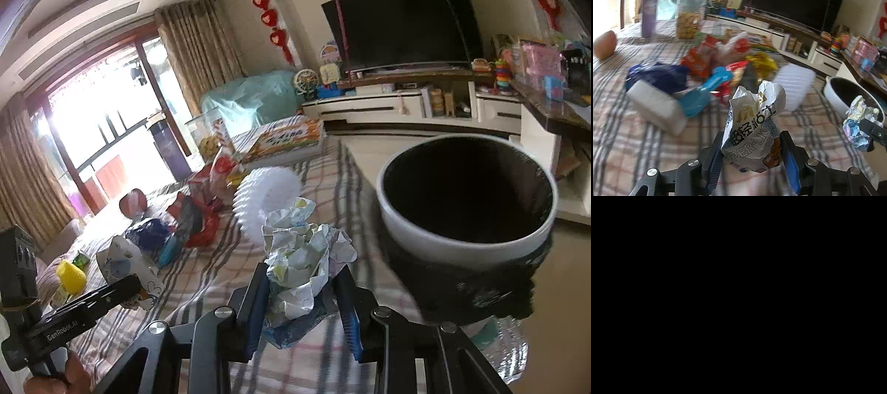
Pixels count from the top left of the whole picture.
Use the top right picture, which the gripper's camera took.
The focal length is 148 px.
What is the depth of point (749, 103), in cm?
10.5
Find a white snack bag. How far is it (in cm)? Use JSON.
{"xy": [755, 127], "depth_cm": 9.9}
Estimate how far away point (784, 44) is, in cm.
164.7
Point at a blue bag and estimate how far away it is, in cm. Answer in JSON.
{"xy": [661, 77], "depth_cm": 16.3}
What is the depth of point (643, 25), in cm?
33.5
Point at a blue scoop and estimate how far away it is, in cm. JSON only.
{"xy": [703, 91], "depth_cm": 19.9}
